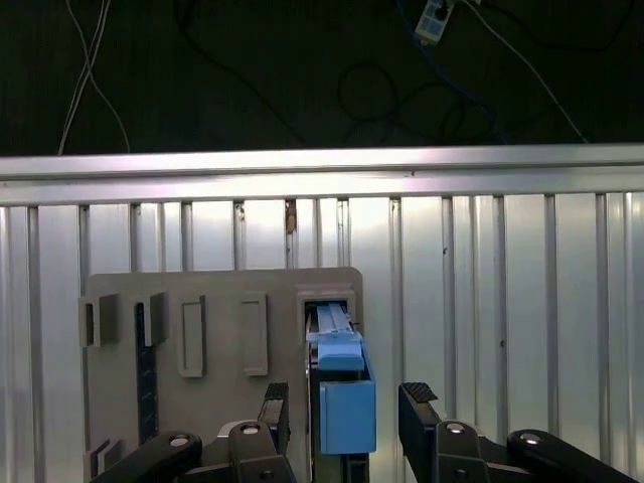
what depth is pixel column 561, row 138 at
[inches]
Looks like 45.0 in.

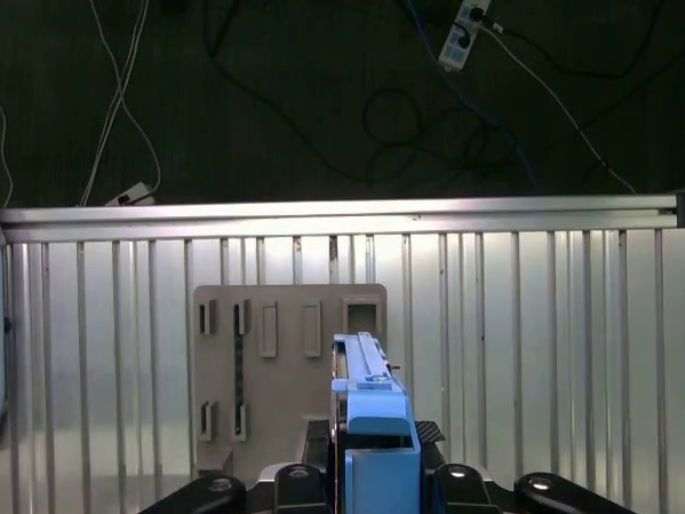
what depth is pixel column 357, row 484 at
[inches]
Looks like 4.9 in.

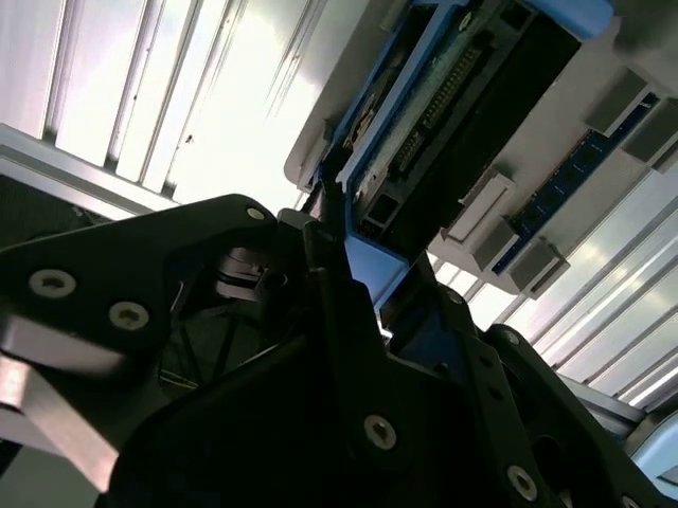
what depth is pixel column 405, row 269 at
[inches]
Looks like 4.8 in.

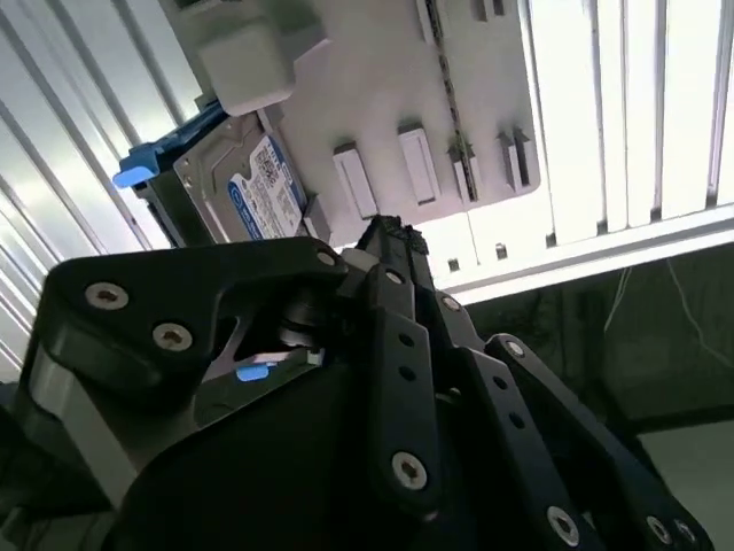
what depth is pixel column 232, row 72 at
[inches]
Looks like 6.6 in.

